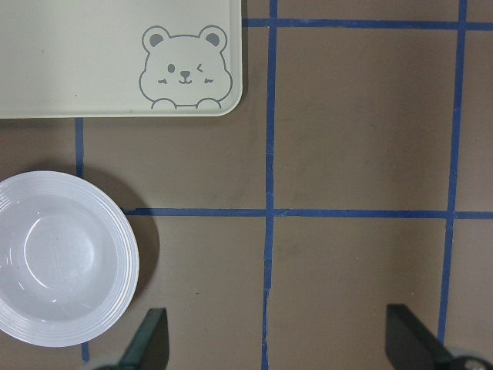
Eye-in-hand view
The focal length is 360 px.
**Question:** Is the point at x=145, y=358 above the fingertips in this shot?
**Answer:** No.

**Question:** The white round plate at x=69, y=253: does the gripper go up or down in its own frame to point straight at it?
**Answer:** It's down in the gripper's frame.

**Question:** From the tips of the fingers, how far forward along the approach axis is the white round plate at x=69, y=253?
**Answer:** Around 0.301 m to go.

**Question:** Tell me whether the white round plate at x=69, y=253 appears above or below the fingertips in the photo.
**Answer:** The white round plate at x=69, y=253 appears above the fingertips in the photo.

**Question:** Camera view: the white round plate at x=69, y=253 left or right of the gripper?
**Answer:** My answer: left.

